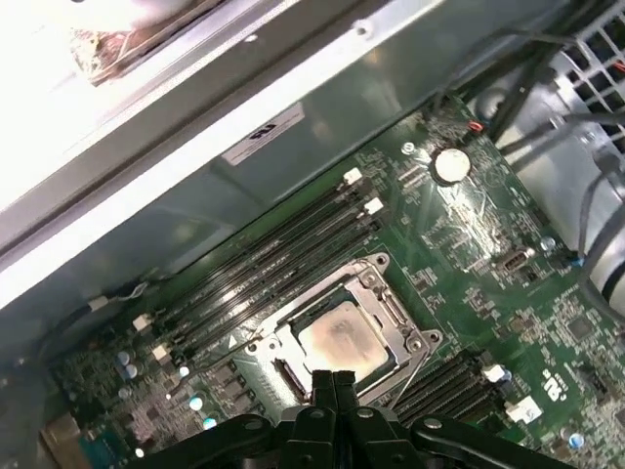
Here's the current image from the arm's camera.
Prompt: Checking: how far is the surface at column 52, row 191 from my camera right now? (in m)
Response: 0.087 m

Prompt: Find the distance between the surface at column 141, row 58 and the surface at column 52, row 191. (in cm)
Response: 22.1 cm

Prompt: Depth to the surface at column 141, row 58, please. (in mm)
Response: 266 mm

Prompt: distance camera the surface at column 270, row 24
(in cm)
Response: 8.6 cm

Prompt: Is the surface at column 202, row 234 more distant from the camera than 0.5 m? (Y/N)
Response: N

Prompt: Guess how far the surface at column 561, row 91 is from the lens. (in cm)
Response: 24.5 cm

